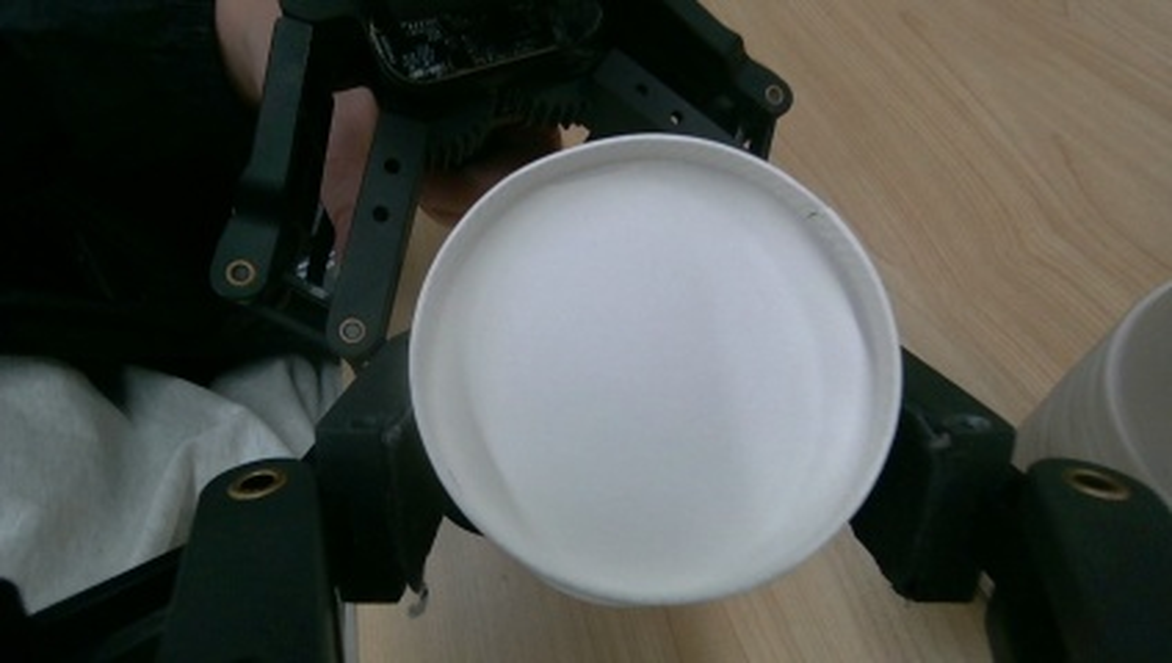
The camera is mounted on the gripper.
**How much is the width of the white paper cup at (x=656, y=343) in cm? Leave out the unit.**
5.9

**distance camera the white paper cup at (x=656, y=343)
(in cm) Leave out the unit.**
7.6

